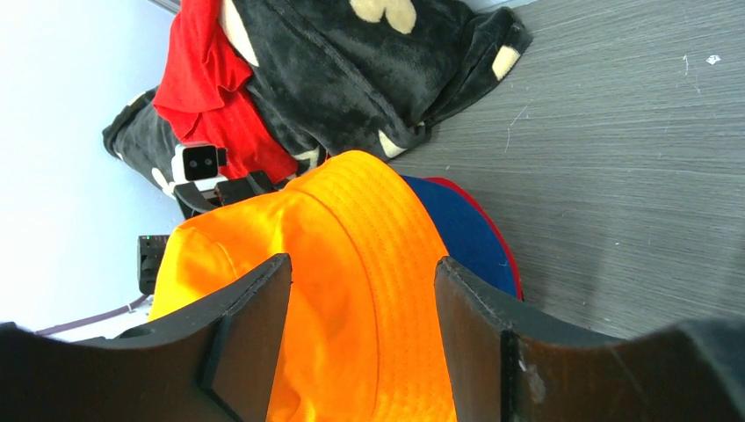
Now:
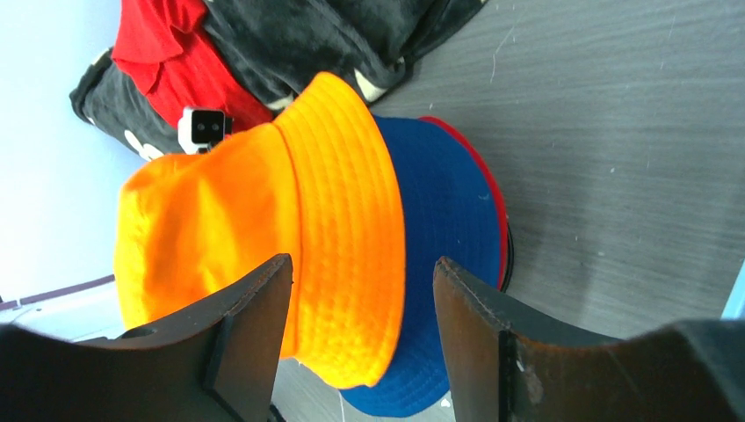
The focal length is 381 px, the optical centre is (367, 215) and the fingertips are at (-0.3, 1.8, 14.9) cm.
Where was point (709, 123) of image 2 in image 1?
[702, 210]
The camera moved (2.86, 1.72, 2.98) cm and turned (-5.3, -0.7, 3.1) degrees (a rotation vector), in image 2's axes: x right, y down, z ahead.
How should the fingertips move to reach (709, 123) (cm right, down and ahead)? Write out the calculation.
Match in image 1: (702, 210)
Lens distortion: small
Corrected for the turn = (702, 210) rotated by (5.3, 0.7, -3.1) degrees = (711, 156)
Disparity in y = 156 - 123 = 33 px
Pixels from centre = 156 - 215 = -59 px
Depth = (focal length * move down - pixels from centre * move ahead) / disparity = (381 * 1.72 - (-59) * 2.98) / 33 = (655.32 - (-175.82)) / 33 = 831.14 / 33 = 25.2 cm
Right of the camera: about 22.9 cm
Down from the camera: about -6.2 cm
Offset = (right, down, depth) - fingertips = (22.9, -6.2, 25.2) - (-0.3, 1.8, 14.9) = (23.2, -8.0, 10.3) cm
Would the fingertips close on that exact spot? no
